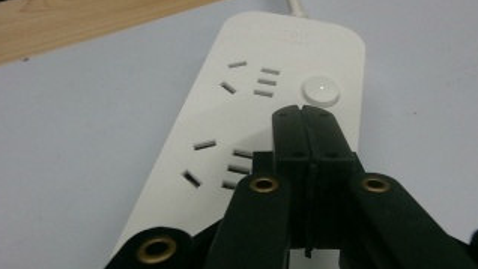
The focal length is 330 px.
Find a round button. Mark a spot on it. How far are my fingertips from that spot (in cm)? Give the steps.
Where the fingertips would meet: pixel (292, 136), depth ≈ 10.8 cm
Round button: pixel (320, 89), depth ≈ 12.9 cm
Ahead = object depth − fingertip depth = 12.9 − 10.8 = 2.1 cm
Right of the fingertips ≈ 1.2 cm
Down from the fingertips ≈ -2.0 cm
Straight-line distance = √(ahead² + right² + down²) = √(2.1² + 1.2² + (-2.0)²) = 3.1 cm
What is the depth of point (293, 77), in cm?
13.4
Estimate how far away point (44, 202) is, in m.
0.134
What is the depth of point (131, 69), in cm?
17.7
